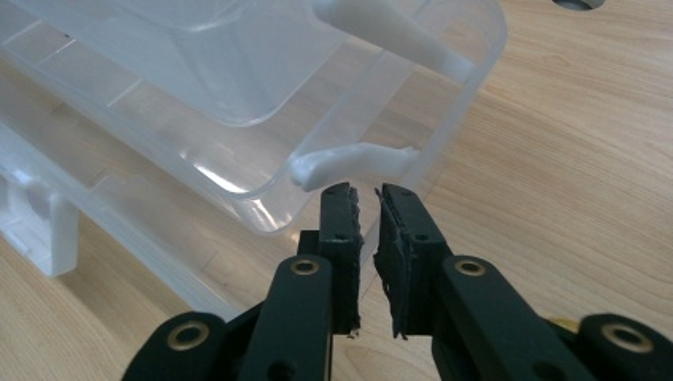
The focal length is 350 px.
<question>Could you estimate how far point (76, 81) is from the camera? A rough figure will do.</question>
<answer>Estimated at 12in.</answer>
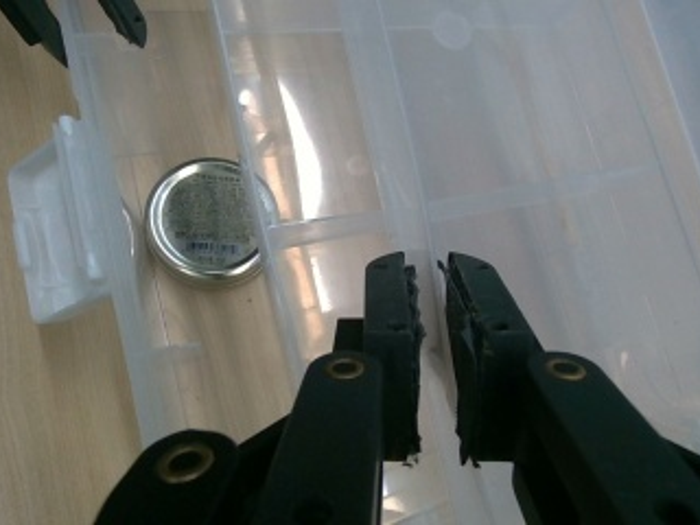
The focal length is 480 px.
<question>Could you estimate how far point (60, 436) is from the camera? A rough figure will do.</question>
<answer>Estimated at 9in.</answer>
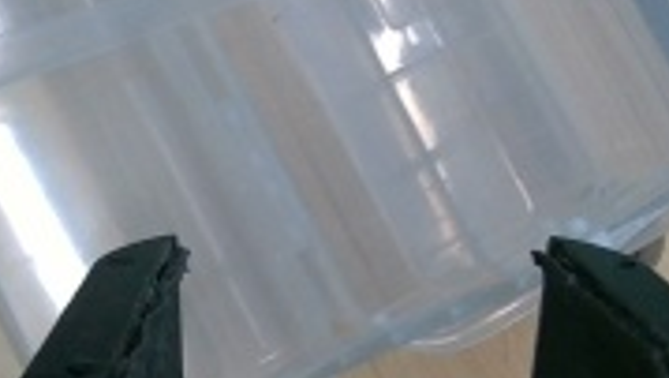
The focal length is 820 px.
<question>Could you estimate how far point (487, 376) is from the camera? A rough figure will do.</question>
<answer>Estimated at 14in.</answer>
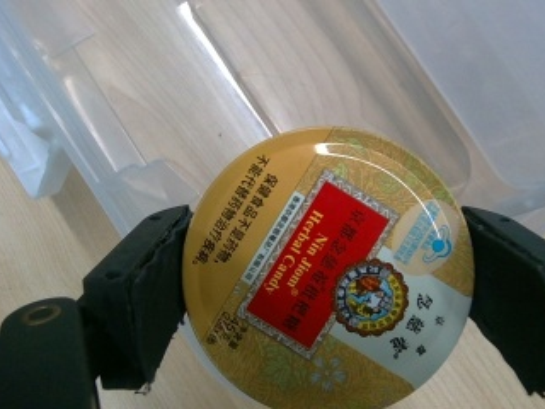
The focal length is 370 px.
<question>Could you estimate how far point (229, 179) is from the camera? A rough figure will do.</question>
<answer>Estimated at 3in.</answer>
